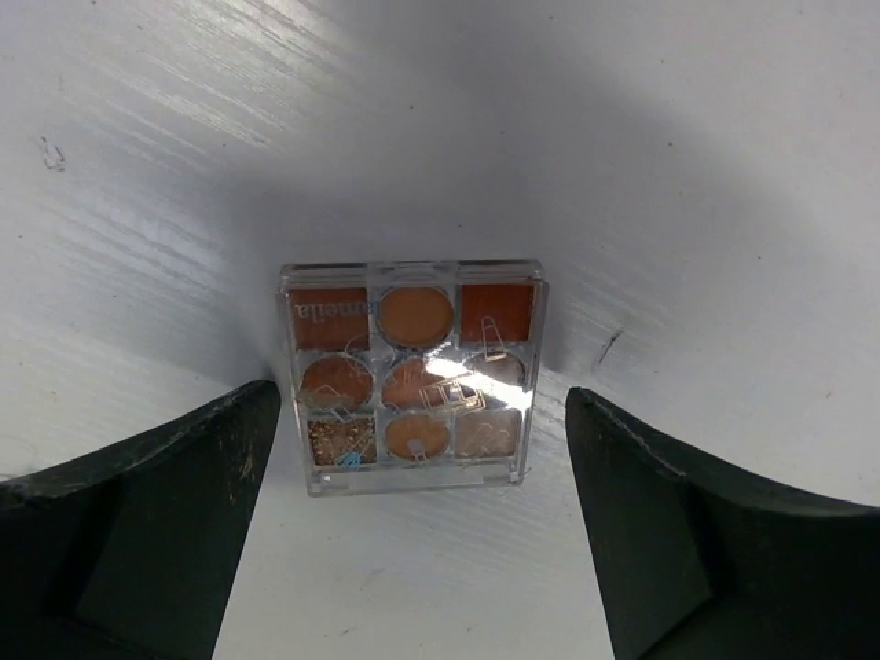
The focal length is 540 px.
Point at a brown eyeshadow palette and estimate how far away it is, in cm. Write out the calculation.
Pixel: (414, 354)
Edges: (291, 381), (536, 369)
Size in pixels = sqrt((536 - 291)^2 + (381 - 369)^2) = 245 px
Physical size ≈ 6.8 cm
Distance = focal length * physical size / size in pixels = 540 * 6.8 / 245 = 15.0 cm
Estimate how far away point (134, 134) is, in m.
0.114
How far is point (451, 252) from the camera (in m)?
0.135
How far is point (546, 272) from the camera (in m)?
0.140
